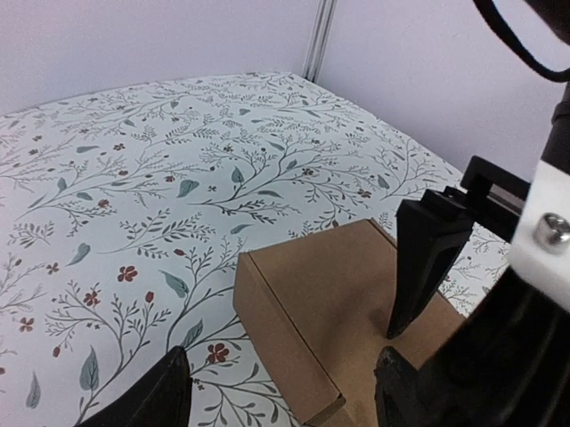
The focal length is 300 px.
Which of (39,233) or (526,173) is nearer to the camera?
(39,233)

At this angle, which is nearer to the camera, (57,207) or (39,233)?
(39,233)

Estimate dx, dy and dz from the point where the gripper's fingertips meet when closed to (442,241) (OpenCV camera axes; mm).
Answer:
(67, -39, 23)

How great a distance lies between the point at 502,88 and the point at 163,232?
0.596 meters

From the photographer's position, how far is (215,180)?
1.077 ft

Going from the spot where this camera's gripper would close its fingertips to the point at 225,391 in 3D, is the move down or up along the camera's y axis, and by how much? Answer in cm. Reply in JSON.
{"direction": "down", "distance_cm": 6.3}

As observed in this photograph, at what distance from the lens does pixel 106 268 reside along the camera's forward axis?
0.213 m

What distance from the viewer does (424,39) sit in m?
0.518

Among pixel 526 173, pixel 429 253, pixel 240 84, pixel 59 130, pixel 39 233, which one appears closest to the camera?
pixel 429 253

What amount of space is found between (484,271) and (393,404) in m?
0.300

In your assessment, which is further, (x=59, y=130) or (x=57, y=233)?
(x=59, y=130)

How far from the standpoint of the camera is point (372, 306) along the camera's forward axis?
0.166 m

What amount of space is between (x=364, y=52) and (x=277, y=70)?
0.222m

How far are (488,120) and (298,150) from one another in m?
0.387

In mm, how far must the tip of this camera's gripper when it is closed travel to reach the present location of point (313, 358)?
52

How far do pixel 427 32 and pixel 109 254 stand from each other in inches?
26.04

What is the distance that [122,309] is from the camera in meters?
0.192

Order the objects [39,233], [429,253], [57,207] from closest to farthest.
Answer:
[429,253], [39,233], [57,207]

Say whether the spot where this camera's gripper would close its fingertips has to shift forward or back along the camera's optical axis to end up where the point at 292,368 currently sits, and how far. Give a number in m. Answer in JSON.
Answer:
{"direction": "forward", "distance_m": 0.059}

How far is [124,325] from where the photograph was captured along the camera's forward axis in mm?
183

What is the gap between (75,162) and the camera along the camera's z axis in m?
0.303

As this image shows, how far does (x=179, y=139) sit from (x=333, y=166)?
0.209 meters

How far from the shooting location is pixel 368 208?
343 millimetres

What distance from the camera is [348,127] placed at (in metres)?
0.521

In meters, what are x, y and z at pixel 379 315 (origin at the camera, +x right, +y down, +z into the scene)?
(0.056, 0.062, 0.162)

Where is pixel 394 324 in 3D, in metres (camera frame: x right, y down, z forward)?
(0.056, 0.058, 0.138)

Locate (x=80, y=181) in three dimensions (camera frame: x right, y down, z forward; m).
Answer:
(-0.221, -0.030, 0.281)
